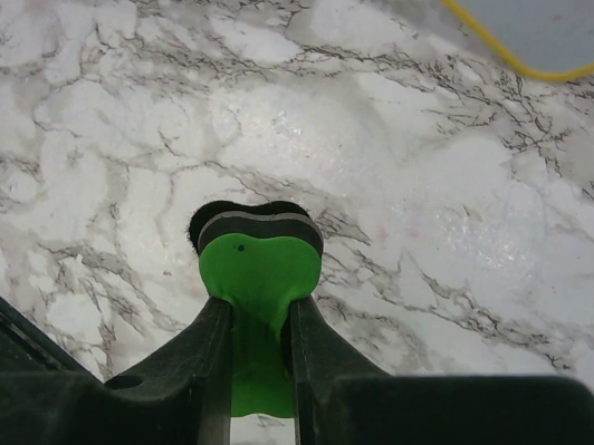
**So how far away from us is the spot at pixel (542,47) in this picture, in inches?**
11.0 in

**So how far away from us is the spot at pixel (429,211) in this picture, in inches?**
11.4 in

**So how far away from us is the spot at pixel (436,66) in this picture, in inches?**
11.6 in

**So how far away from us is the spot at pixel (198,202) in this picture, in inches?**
13.1 in

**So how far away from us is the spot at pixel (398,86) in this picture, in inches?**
11.8 in

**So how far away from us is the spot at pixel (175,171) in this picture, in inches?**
13.3 in

